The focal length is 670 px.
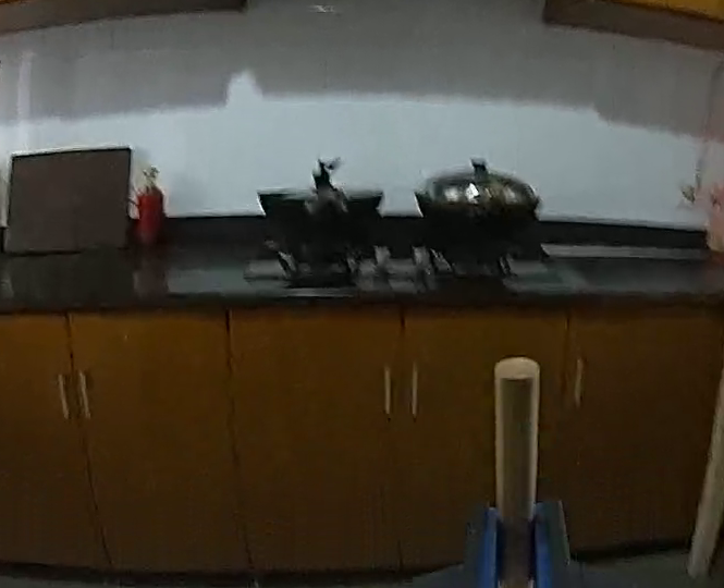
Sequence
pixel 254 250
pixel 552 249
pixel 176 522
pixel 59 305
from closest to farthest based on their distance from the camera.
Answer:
pixel 59 305
pixel 176 522
pixel 254 250
pixel 552 249

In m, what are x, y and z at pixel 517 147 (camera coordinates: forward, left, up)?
(1.933, -0.451, 0.443)

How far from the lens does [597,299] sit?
144.8 centimetres

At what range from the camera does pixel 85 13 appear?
1.716 meters

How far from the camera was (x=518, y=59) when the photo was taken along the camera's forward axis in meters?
1.884

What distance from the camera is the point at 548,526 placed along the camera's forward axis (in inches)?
4.17

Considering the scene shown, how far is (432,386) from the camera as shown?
58.21 inches

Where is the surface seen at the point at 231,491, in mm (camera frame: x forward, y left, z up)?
(1519, 322, -453)

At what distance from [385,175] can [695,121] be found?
1.010m

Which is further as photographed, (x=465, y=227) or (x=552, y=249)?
(x=552, y=249)

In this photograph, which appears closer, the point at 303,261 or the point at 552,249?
the point at 303,261

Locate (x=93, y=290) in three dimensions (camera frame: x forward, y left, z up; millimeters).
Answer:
(1470, 629, 20)

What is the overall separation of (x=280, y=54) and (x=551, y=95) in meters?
0.813

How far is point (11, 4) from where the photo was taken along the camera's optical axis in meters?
1.496

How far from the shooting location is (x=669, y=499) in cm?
157.3

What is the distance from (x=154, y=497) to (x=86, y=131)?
1.091m

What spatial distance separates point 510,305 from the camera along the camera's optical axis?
1447 mm

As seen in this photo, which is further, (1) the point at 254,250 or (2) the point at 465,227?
(1) the point at 254,250

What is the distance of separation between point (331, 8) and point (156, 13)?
52.3 cm

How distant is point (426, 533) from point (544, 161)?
1.128 m

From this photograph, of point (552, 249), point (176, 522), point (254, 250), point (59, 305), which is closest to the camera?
point (59, 305)

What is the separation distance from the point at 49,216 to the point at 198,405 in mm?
855

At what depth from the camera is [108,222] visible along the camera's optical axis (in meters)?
1.879
